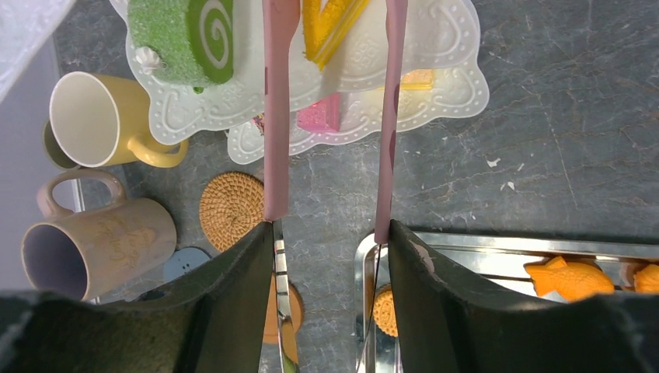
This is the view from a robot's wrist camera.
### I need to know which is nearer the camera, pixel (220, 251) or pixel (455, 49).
pixel (455, 49)

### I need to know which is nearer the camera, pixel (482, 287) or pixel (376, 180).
pixel (482, 287)

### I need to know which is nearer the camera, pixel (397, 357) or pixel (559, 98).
pixel (559, 98)

